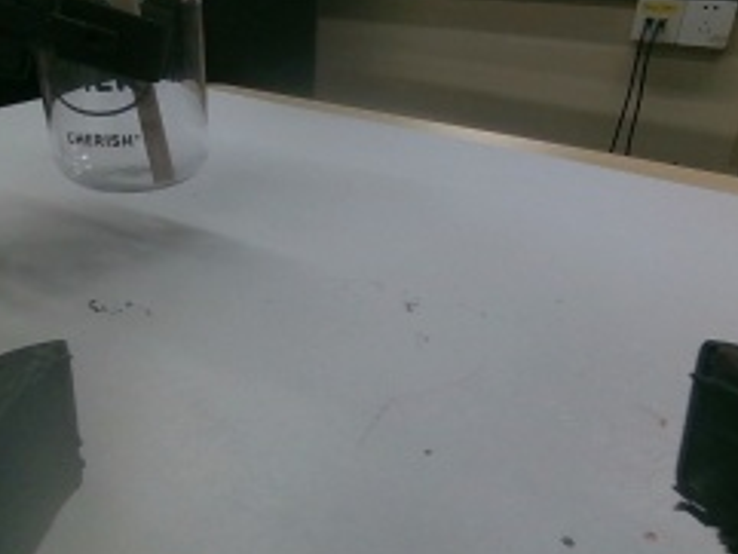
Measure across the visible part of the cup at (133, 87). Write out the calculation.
Real span ≈ 6.8 cm
Opposite edges: (43, 93), (205, 83)
Span in pixels = √((205 - 43)² + (93 - 83)²) = 162 px
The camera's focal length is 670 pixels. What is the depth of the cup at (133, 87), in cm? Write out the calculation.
Depth = focal length × real span / span in pixels = 670 × 6.8 / 162 = 28.1 cm
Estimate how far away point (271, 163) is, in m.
0.43
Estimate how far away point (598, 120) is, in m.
1.43
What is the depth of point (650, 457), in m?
0.20
